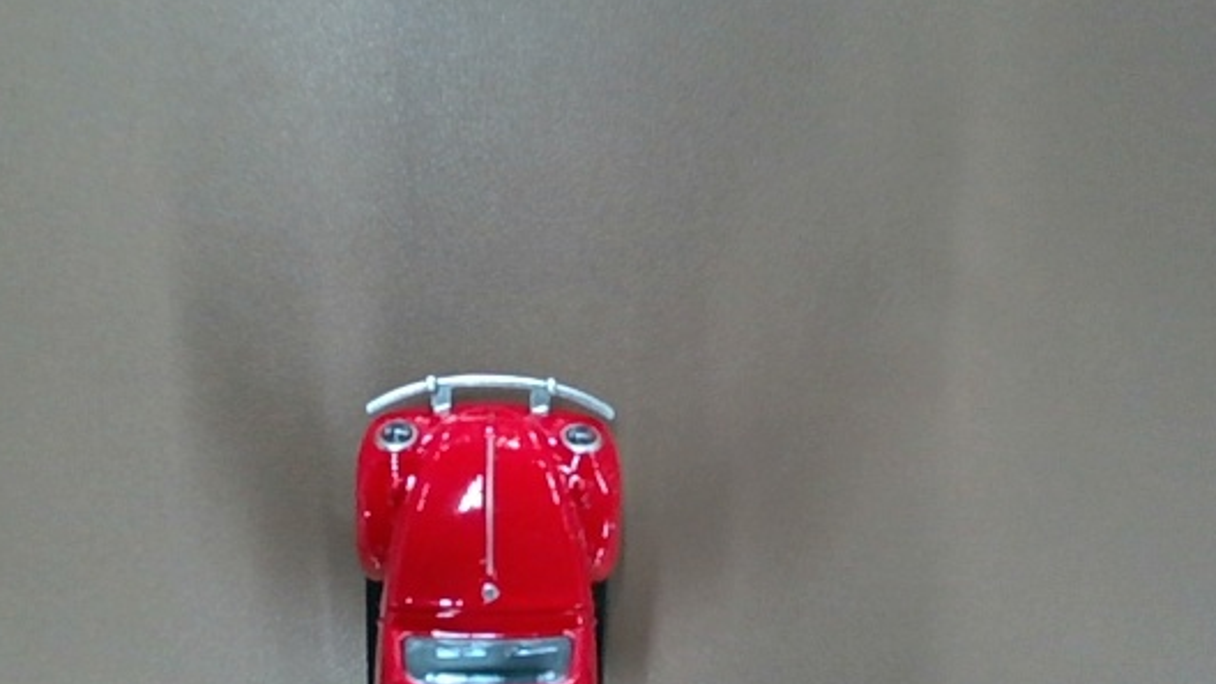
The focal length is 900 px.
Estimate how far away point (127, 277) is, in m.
0.157
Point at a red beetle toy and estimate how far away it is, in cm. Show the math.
Position in the image: (489, 500)
Opposite edges: (371, 674), (599, 674)
Apparent size = 599 − 371 = 228 px
Physical size ≈ 3.6 cm
Depth = focal length × physical size / apparent size = 900 × 3.6 / 228 = 14.2 cm
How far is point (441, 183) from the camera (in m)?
0.157
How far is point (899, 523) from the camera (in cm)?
17.1
